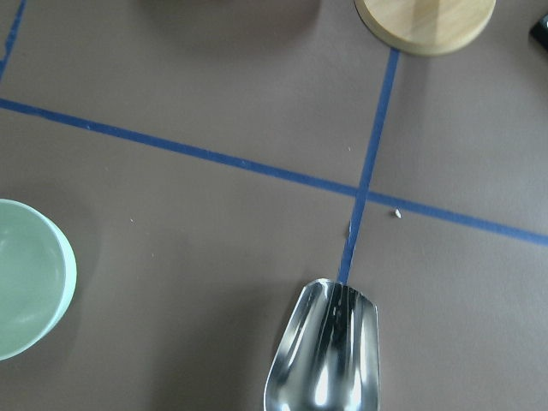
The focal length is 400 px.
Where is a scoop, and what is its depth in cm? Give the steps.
Location: (324, 368)
Endpoints: (279, 345), (378, 345)
Size in pixels = 378 − 279 = 99 px
True size ≈ 9.2 cm
Distance from the camera = focal length × true size ÷ size in pixels = 400 × 9.2 ÷ 99 = 37.2 cm
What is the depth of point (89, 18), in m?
0.426
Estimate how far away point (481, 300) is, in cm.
37.9
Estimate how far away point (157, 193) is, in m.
0.397
